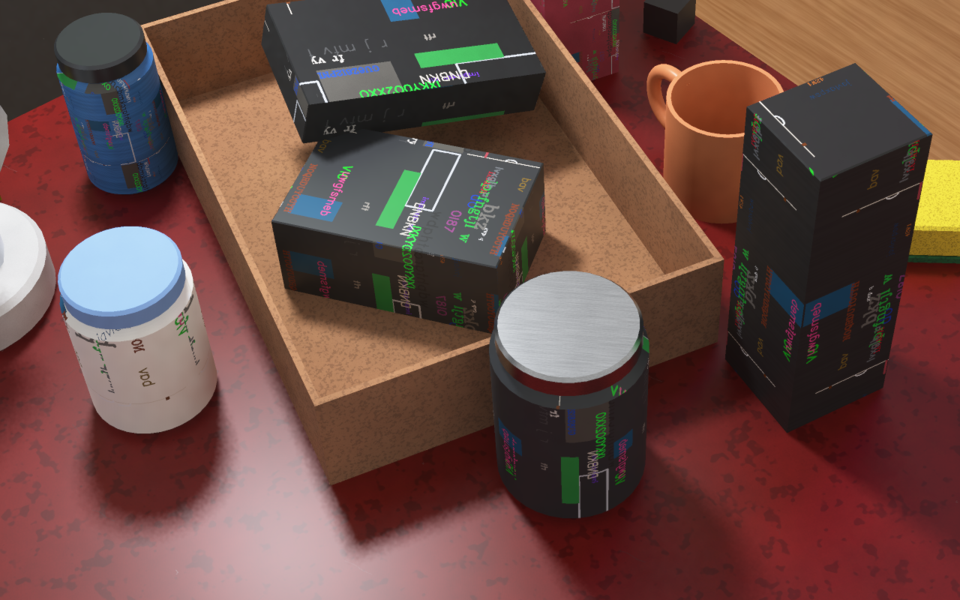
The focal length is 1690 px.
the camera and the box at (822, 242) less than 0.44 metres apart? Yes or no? no
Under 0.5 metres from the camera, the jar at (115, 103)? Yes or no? no
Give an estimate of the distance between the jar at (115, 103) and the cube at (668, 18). 0.411 metres
